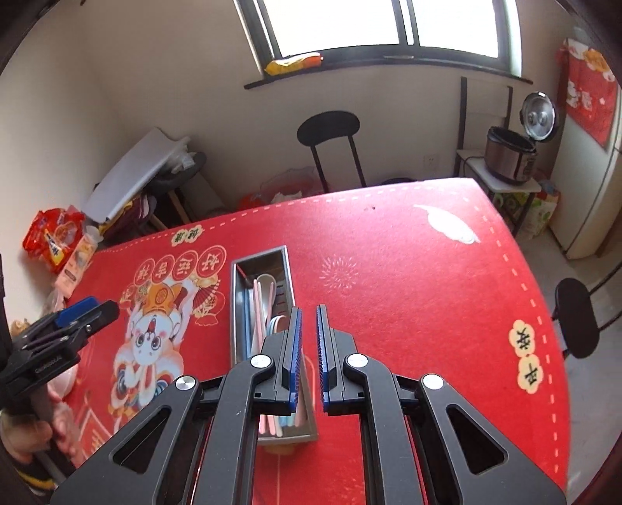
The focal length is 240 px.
the surface at (182, 122) depth - 96.6 cm
measured depth of the surface at (396, 292) - 33.1 cm
distance camera to the surface at (191, 206) - 128.0 cm
depth of the surface at (184, 189) - 118.5 cm
distance from camera to the surface at (509, 283) - 28.0 cm
depth of the surface at (263, 423) - 25.0 cm
sensor-to-surface at (368, 229) distance - 41.7 cm
distance the surface at (184, 189) to the surface at (263, 423) - 127.4 cm
